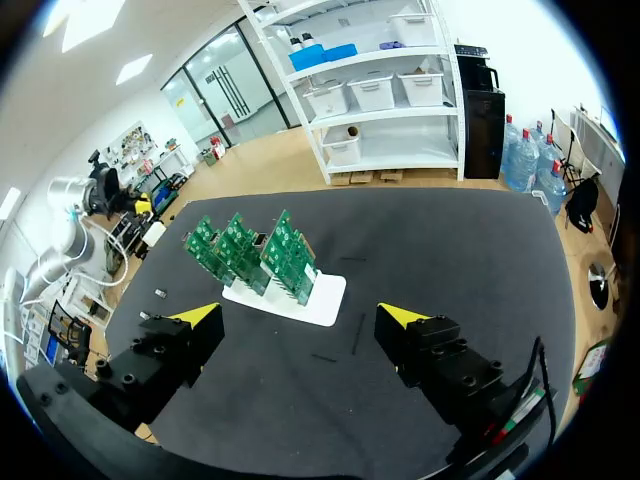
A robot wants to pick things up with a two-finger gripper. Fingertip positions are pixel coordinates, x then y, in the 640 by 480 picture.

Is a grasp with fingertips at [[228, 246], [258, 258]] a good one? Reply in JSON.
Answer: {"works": false, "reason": "misses"}

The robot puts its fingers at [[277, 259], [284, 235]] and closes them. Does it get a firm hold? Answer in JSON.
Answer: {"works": false, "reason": "too_narrow"}

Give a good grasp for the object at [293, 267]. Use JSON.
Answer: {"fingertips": [[269, 279], [291, 219]]}

